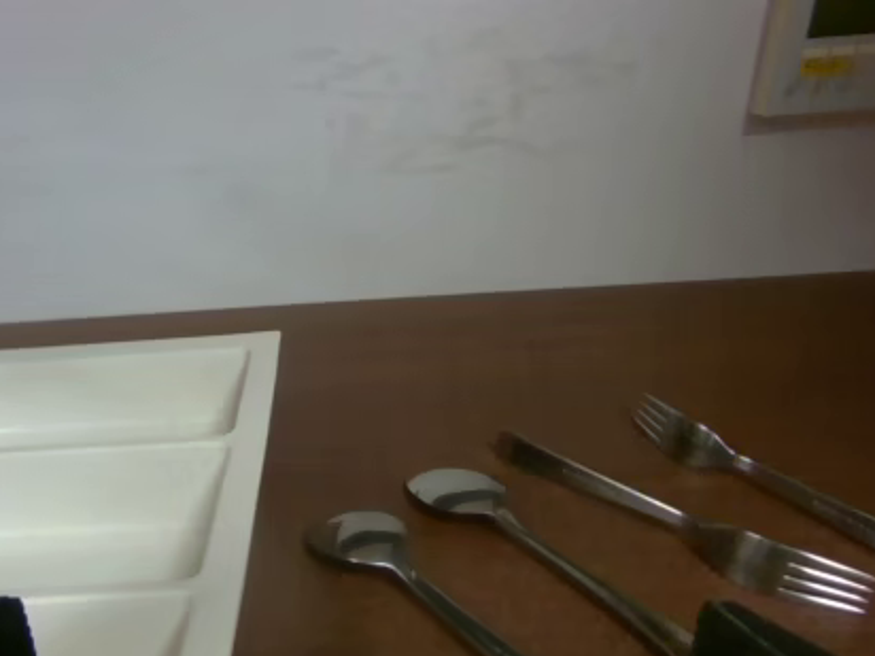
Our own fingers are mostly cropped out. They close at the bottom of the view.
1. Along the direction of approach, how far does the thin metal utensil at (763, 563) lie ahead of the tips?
0.184 meters
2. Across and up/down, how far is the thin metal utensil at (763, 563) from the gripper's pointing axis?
Right 0.190 meters and down 0.140 meters
